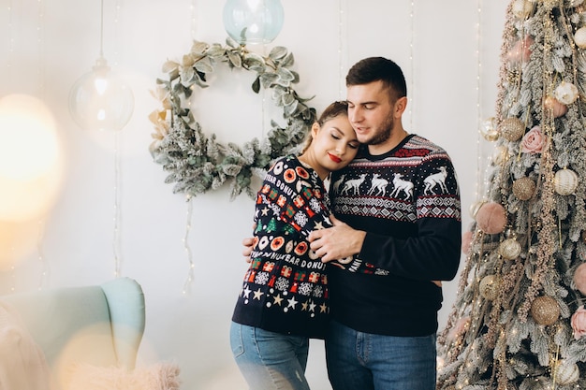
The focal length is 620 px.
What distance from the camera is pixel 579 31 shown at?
2072 mm

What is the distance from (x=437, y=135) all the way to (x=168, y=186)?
4.14 ft

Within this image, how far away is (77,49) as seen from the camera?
290 cm

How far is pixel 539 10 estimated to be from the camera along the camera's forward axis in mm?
2152

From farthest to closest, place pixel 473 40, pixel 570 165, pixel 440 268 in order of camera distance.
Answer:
pixel 473 40 → pixel 570 165 → pixel 440 268

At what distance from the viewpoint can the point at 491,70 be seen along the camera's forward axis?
2.75 metres

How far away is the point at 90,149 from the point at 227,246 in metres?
0.80

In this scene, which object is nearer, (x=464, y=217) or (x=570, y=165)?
(x=570, y=165)

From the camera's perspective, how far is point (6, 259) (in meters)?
2.88

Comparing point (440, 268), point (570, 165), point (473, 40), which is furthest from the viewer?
point (473, 40)

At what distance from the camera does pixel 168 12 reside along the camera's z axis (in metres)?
2.89

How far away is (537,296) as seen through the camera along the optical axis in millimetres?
2133

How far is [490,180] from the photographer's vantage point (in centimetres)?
229

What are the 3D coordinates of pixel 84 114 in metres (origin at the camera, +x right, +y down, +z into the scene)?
(-0.81, -0.31, 2.40)

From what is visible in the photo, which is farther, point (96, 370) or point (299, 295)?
point (96, 370)

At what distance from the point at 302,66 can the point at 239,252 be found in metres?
0.91

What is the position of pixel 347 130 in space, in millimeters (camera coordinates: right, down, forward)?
(153, -180, 1719)

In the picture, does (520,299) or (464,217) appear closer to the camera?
(520,299)

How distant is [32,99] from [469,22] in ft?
6.70

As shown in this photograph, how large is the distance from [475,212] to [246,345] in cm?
106

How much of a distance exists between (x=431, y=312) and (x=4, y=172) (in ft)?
6.77

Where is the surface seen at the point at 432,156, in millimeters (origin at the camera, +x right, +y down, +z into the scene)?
(366, -101, 1621)

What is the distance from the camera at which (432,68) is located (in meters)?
2.79
